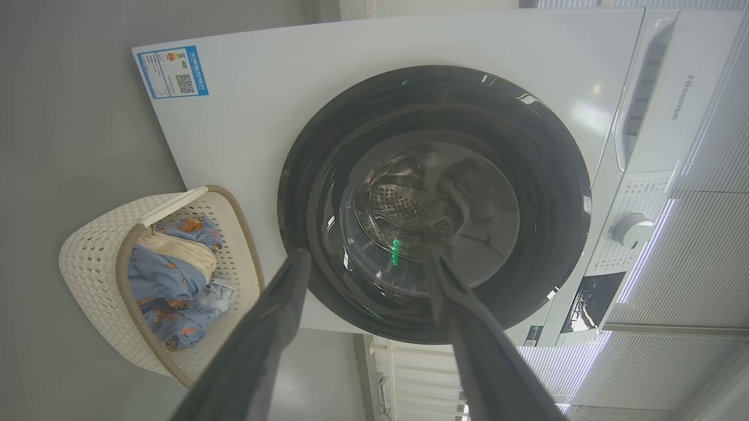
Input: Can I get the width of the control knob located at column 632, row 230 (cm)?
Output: 5.4cm
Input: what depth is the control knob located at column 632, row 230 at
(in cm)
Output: 43.1cm
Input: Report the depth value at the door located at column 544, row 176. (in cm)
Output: 39.4cm
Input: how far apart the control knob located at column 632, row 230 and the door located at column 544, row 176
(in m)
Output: 0.183m
